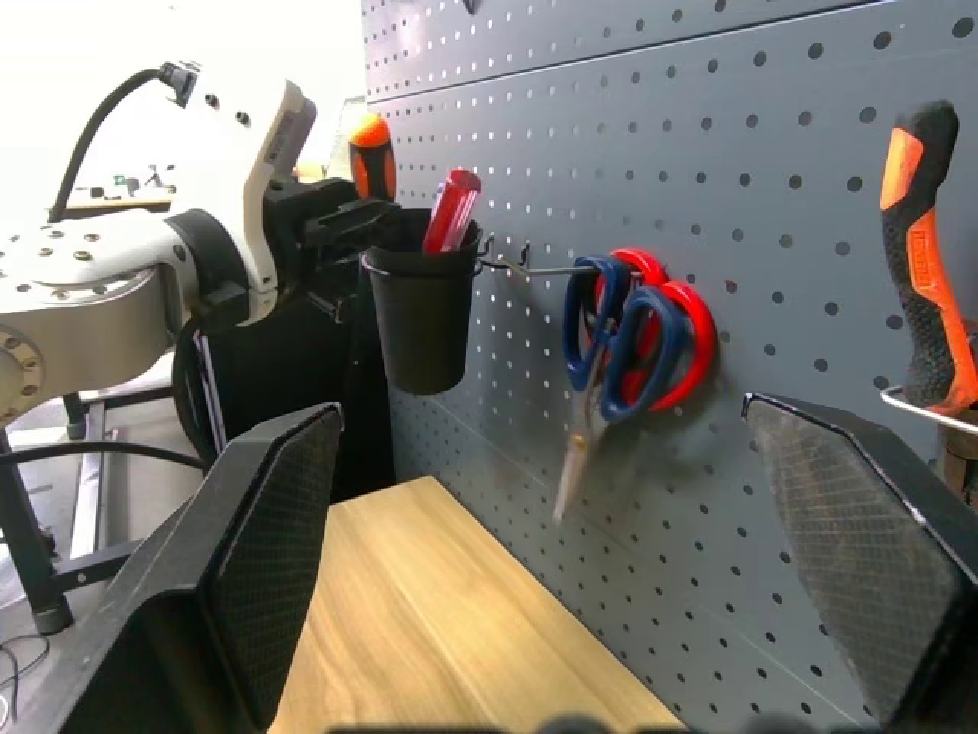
what depth is the orange-and-black handle located at column 372, row 152 at
318 mm.

Need depth of the black cup from the camera.
377 mm.

How wide do my fingers need to spread to hold the orange-and-black handle located at column 372, row 152?
24 mm.

Next: overall length of the orange-and-black handle located at column 372, row 152.
45 mm.

